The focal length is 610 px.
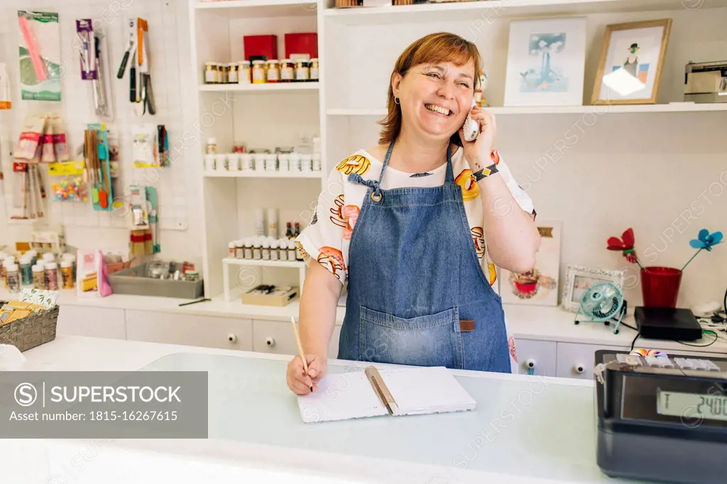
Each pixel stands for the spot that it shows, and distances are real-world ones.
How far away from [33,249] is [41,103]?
832 mm

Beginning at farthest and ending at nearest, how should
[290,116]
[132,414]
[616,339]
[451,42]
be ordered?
[290,116] > [616,339] > [451,42] > [132,414]

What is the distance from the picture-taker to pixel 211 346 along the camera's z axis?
116 inches

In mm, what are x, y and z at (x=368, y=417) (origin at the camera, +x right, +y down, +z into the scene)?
(9, 348, 1215)

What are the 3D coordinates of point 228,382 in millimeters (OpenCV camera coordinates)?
(-306, 321, 1394)

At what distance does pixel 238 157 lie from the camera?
9.65 feet

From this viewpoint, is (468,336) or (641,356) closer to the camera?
(641,356)

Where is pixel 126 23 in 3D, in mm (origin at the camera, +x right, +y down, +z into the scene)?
(-1239, -1142, 3205)

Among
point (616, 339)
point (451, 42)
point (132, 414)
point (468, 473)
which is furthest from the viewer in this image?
point (616, 339)

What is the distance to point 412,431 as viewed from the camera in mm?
1165

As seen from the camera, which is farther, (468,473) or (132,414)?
(132,414)

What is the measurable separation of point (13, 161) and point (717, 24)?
3.64 m

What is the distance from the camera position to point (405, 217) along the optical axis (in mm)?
1678

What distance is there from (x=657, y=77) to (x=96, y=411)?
2377 millimetres

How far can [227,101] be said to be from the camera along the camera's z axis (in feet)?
10.3

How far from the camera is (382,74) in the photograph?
2.99 meters

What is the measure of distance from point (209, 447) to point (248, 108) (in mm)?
2340

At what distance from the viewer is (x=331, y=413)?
122 cm

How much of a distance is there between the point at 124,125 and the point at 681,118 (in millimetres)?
2759

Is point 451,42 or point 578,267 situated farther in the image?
point 578,267

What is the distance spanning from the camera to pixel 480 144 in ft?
5.11

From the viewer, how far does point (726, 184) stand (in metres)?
2.69

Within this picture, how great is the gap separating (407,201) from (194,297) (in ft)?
5.71
